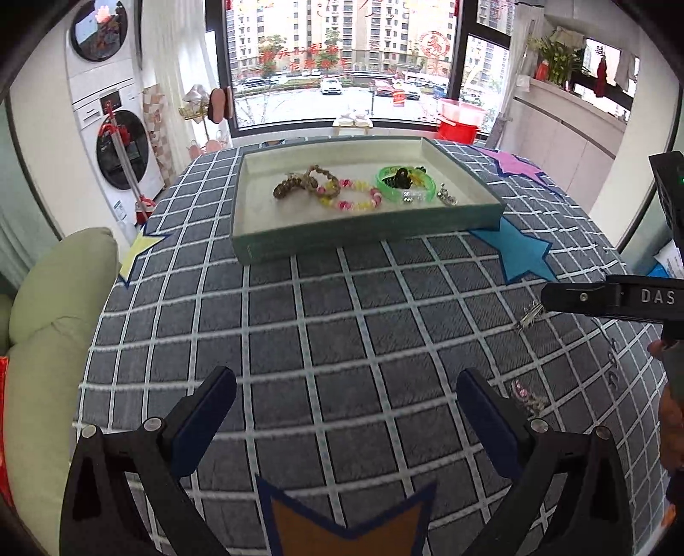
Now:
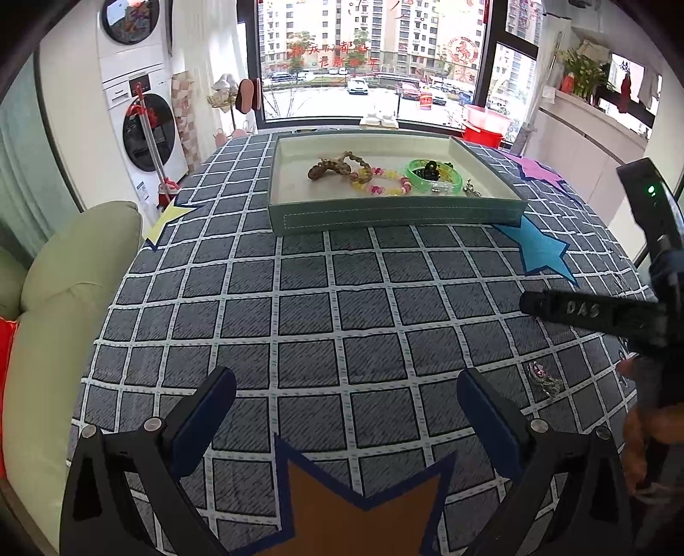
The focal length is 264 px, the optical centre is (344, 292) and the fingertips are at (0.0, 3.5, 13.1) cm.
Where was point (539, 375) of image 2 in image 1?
[521, 395]
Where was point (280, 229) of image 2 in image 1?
[246, 258]
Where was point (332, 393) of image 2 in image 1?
[308, 432]
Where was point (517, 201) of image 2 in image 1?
[493, 205]
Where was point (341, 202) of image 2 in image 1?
[306, 226]
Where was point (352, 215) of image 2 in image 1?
[320, 236]
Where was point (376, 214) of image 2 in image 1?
[345, 233]
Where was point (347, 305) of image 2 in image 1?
[317, 338]
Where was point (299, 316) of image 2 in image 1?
[269, 354]
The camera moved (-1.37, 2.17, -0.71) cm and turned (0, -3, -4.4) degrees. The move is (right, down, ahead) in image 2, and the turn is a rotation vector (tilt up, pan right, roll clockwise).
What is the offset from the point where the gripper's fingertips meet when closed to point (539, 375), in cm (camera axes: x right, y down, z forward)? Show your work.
Match in image 1: (521, 395)
Lens distortion: too large to triangulate
Depth by eye ≈ 14.9 cm
Right of the camera ≈ 14.3 cm
Down from the camera ≈ 6.1 cm
From the fingertips = (right, down, depth) - fingertips = (14.3, 6.1, 14.9) - (0.0, 3.5, 13.1) = (14.3, 2.6, 1.8) cm
Between the fingers? no
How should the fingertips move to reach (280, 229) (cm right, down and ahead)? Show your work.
Match in image 1: (246, 258)
Lens distortion: small
Without the rotation = (246, 258) rotated by (0, 3, 4.4) degrees = (264, 252)
Shift in y = 252 - 229 = 23 px
Pixels from centre = 252 - 292 = -40 px
Depth = (focal length * move down - pixels from centre * move ahead) / shift = (264 * 2.17 - (-40) * (-0.71)) / 23 = (572.88 - 28.4) / 23 = 544.48 / 23 = 23.7 cm
Right of the camera ≈ -6.0 cm
Down from the camera ≈ -5.9 cm
From the fingertips = (right, down, depth) - fingertips = (-6.0, -5.9, 23.7) - (0.0, 3.5, 13.1) = (-6.0, -9.4, 10.6) cm
Between the fingers? no
